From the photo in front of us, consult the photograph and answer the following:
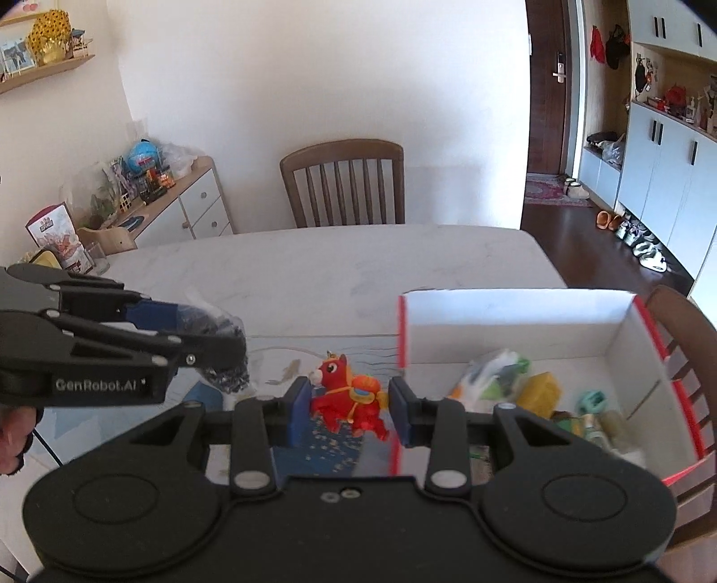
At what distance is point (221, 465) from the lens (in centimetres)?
31.0

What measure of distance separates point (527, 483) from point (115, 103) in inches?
62.66

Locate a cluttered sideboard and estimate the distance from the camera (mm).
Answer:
(179,206), 1007 mm

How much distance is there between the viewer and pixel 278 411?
10.0 centimetres

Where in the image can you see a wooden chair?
[345,184]

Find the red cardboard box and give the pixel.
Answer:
(406, 332)

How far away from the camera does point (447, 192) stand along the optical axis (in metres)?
1.25

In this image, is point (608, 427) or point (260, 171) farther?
point (260, 171)

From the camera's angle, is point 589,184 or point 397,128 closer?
point 397,128

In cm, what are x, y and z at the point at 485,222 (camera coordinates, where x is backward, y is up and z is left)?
(-132.1, 35.8, -57.8)

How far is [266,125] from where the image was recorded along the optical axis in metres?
1.11

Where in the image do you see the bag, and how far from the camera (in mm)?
(224, 379), 161 mm

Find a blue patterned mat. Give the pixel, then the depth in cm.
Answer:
[323,453], 32.1 cm

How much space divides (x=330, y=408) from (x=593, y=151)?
9.871 ft

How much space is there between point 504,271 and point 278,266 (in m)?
0.39

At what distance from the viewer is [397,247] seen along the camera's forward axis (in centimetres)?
58.2

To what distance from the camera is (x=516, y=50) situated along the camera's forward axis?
2.681 feet

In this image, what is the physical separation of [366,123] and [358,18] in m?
0.41

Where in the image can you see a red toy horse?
[345, 397]

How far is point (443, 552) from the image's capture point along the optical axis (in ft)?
0.13

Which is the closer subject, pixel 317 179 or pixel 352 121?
pixel 352 121

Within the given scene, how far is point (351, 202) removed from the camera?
125.0cm

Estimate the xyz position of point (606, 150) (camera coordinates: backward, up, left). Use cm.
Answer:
(-179.4, 120.1, -197.0)
